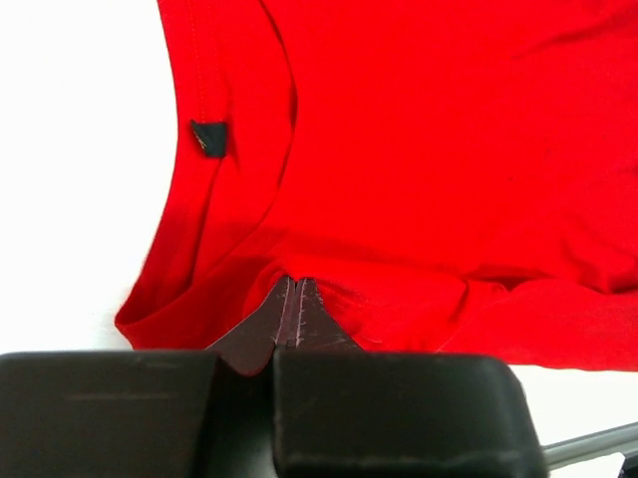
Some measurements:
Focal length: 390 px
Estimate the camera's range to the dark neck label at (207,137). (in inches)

7.1 in

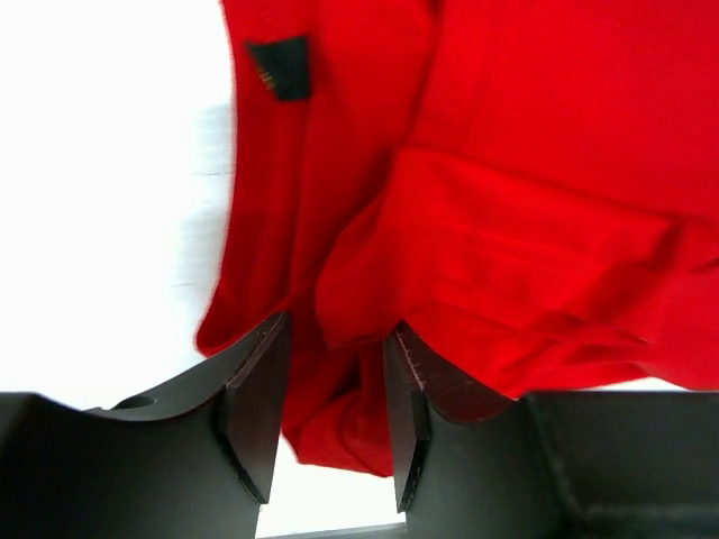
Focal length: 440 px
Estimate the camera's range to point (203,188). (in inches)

5.5 in

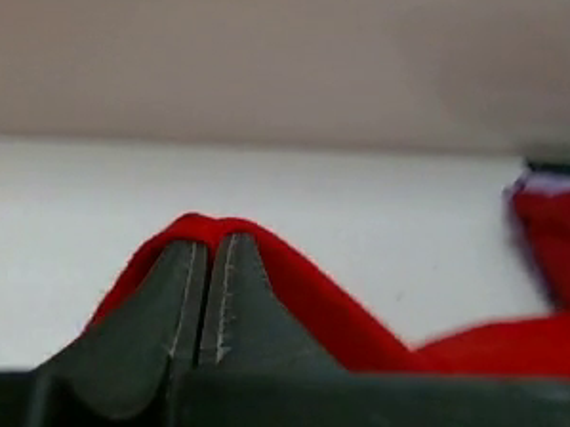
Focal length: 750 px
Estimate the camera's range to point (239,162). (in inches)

34.8 in

